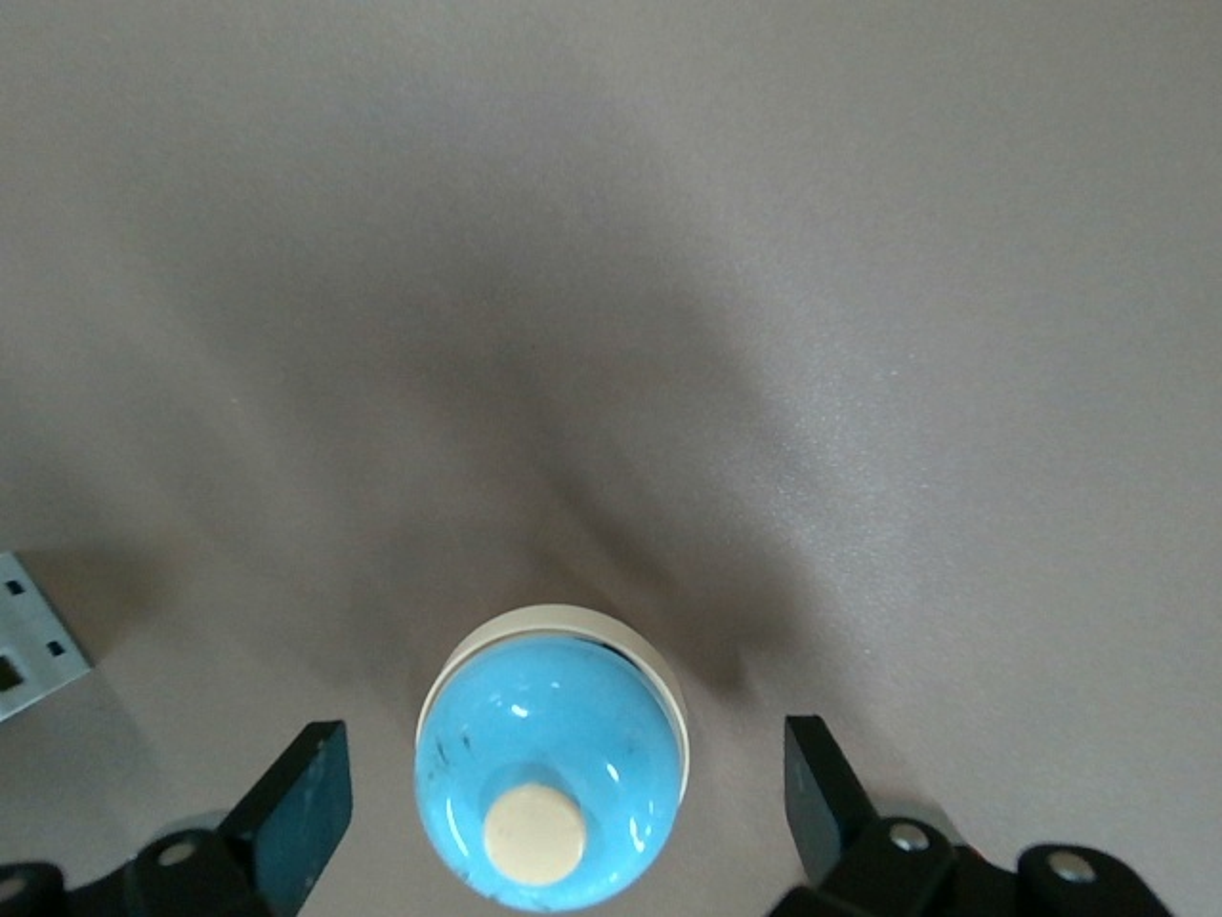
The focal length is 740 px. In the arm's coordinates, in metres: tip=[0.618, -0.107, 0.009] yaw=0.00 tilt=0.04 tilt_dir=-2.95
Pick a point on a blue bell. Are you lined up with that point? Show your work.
Blue bell: pixel (548, 755)
Where the gripper would land: (566, 730)
Error right in the image ≈ -0.002 m
Error up in the image ≈ 0.006 m (measured parallel to the ground, though from here the point appears below the landing spot)
Image right, in the arm's axes = (cos(yaw), sin(yaw)) = (cos(0.00), sin(0.00)) = (1.000, 0.000)
Image up, in the arm's axes = (-sin(yaw), cos(yaw)) = (0.000, 1.000)
Move = error right × image right + error up × image up = -0.002 × (1.000, 0.000) + 0.006 × (0.000, 1.000) = (-0.002, 0.006) m
Target = tip + move = (0.618, -0.107) + (-0.002, 0.006) = (0.616, -0.101) m
Distance to move = √((-0.002)² + 0.006²) = 0.006 m
Lined up (within 0.02 m)? 0.006 < 0.02, so yes
